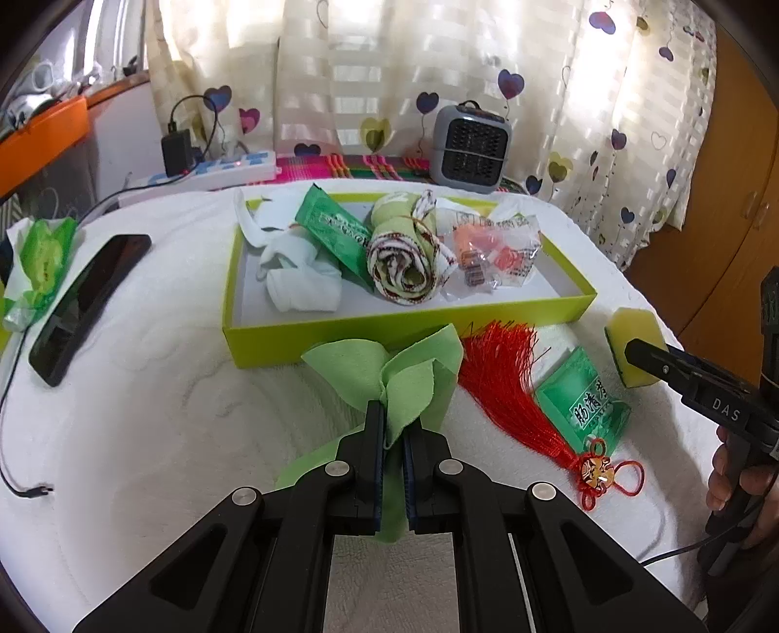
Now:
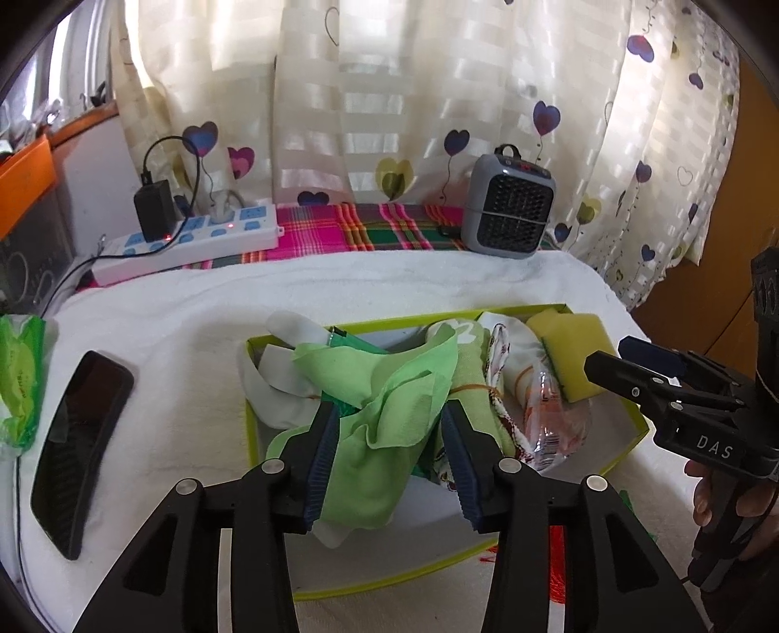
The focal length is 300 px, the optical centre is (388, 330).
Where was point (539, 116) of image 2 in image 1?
[503, 82]
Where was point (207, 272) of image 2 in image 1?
[217, 192]
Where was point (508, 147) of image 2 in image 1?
[469, 103]
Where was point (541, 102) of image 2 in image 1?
[505, 71]
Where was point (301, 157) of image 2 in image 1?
[297, 114]
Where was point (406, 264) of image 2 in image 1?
[378, 187]
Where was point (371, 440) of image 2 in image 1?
moved
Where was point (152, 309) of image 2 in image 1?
[171, 213]
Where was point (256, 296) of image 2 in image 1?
hidden
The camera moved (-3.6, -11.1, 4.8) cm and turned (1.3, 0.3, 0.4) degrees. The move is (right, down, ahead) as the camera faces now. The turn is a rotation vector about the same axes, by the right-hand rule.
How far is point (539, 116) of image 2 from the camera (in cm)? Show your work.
In image 1: (503, 82)
Lens distortion: too large to triangulate
Depth ≈ 35.9 cm
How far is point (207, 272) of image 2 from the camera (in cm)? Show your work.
In image 1: (217, 192)
Lens distortion: too large to triangulate
Depth ≈ 26.6 cm
